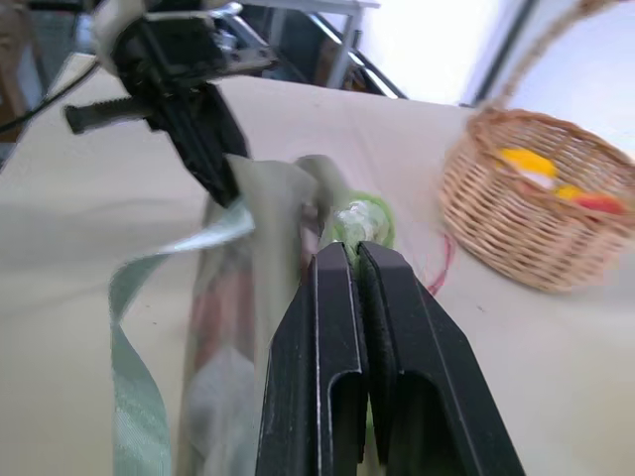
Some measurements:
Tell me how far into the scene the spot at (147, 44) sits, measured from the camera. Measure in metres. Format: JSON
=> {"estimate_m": 0.188}
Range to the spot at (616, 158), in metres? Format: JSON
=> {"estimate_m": 0.439}
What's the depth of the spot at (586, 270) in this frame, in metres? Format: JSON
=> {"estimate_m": 0.379}
